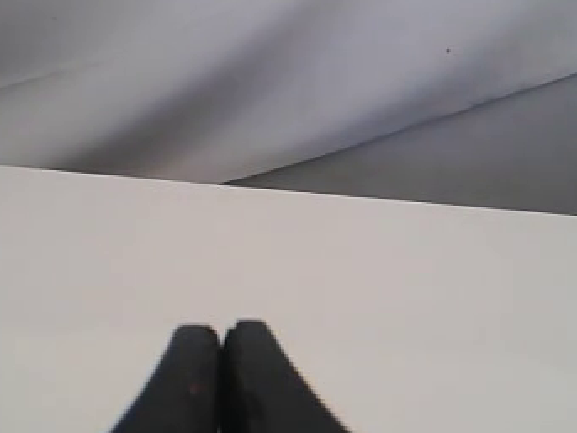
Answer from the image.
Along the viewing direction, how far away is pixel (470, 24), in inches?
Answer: around 34.3 inches
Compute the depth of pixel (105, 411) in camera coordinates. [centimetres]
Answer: around 43.2 centimetres
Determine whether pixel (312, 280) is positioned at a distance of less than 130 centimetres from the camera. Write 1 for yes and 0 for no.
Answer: 1
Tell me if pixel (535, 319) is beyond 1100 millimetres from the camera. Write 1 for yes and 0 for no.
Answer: 0
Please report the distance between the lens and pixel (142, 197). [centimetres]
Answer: around 67.7 centimetres
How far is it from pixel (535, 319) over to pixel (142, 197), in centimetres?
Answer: around 31.5 centimetres
